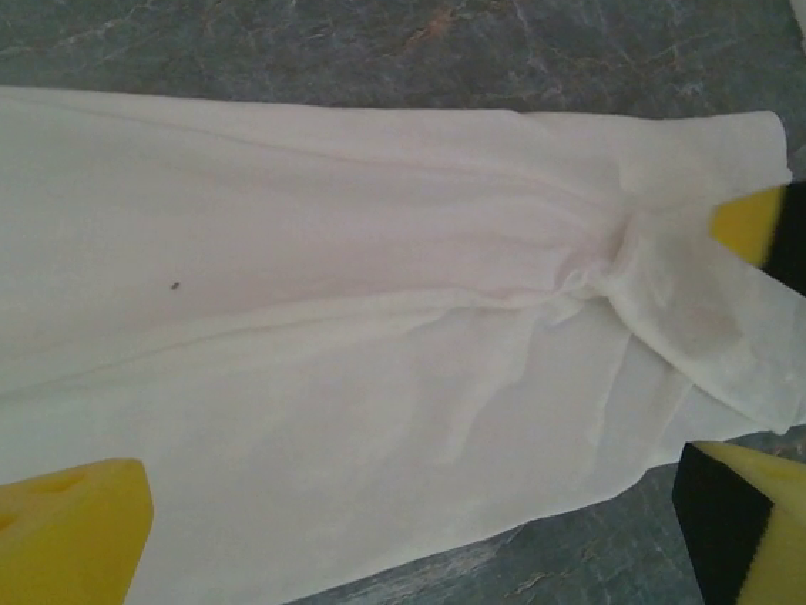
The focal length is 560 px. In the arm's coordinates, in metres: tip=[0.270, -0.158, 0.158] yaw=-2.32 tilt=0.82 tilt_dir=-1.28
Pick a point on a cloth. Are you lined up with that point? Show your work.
Cloth: pixel (379, 340)
Going straight down, the gripper lands at: (241, 430)
Error right in the image ≈ 0.056 m
Error up in the image ≈ 0.036 m
Image right, in the arm's axes = (cos(yaw), sin(yaw)) = (cos(-2.32), sin(-2.32)) = (-0.681, -0.732)
Image up, in the arm's axes = (-sin(yaw), cos(yaw)) = (0.732, -0.681)
Move = error right × image right + error up × image up = 0.056 × (-0.681, -0.732) + 0.036 × (0.732, -0.681) = (-0.012, -0.066) m
New position = tip + move = (0.270, -0.158) + (-0.012, -0.066) = (0.258, -0.224) m
Distance to move = √((-0.012)² + (-0.066)²) = 0.067 m
Lined up (within 0.02 m)? 0.067 ≥ 0.02, so no
